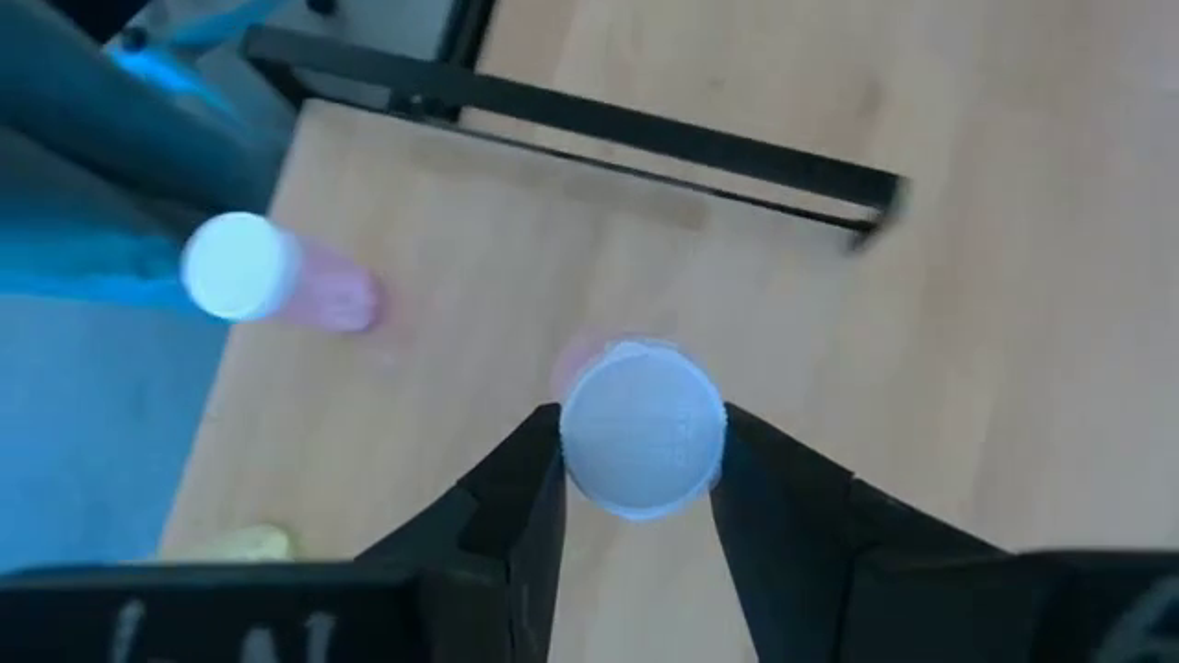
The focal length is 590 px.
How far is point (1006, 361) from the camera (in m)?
0.31
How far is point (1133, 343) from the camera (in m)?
0.31
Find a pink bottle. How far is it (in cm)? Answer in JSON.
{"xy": [260, 273], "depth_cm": 14.4}
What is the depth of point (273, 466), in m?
0.20
